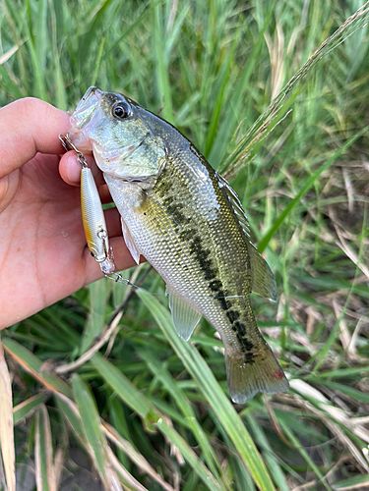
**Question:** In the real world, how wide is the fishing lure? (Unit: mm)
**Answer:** 8 millimetres.

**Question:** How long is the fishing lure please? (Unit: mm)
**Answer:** 62 millimetres.

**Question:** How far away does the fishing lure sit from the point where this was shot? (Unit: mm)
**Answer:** 280 millimetres.

